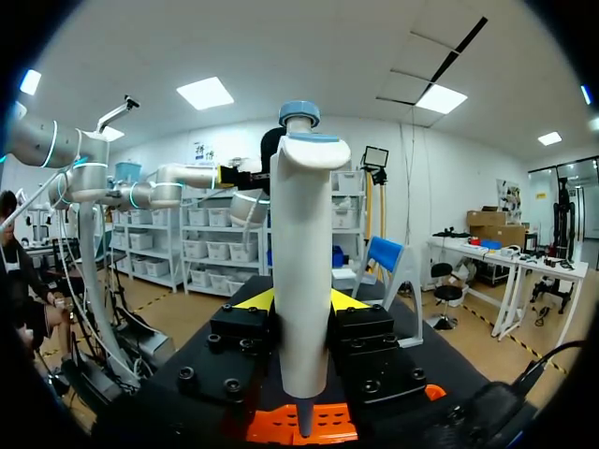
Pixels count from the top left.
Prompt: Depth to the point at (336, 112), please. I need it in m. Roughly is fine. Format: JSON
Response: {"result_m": 2.6}

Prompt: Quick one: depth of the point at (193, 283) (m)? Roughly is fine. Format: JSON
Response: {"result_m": 2.4}

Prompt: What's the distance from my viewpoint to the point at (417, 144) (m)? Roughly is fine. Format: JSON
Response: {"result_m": 2.7}

